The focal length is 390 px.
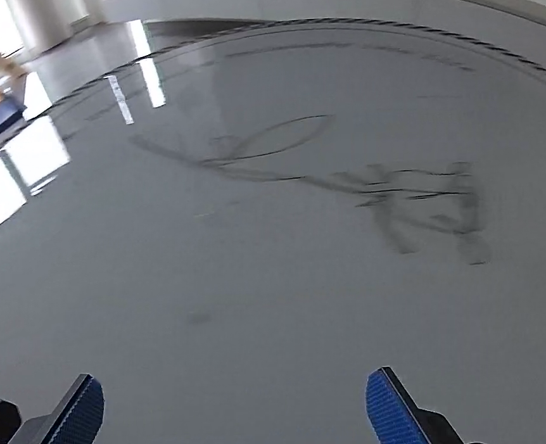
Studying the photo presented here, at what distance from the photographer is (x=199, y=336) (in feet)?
0.58

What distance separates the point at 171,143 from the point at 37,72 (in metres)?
2.84

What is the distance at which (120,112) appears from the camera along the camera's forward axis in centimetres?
38.0

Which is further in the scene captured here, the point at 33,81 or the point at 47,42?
the point at 47,42

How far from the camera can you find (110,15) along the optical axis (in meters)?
2.08

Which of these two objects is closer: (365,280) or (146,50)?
(365,280)

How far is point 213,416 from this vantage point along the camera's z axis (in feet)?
0.48

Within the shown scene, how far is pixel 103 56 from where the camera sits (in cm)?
215.4

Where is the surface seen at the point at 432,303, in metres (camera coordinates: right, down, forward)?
(0.078, 0.037, 0.176)

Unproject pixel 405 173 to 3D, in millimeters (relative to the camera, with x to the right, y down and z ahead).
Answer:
(88, -34, 250)

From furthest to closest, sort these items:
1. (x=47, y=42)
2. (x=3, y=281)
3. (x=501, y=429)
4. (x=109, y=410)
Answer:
(x=47, y=42) > (x=3, y=281) > (x=109, y=410) > (x=501, y=429)

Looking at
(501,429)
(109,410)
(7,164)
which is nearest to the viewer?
(501,429)

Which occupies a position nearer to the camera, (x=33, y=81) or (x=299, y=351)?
(x=299, y=351)

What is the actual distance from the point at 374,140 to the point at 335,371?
18.1cm

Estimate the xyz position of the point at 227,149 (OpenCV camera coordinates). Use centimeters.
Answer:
(-3.4, -5.6, 29.4)

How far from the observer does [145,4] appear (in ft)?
6.03

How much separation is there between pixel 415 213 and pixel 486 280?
0.195 feet

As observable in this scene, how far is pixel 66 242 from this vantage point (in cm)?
24.1

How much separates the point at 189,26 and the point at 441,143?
2.20 metres

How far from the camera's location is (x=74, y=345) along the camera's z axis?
0.589 feet

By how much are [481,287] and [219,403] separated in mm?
141

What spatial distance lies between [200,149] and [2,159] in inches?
10.17

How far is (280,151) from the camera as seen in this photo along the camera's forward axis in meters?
0.28
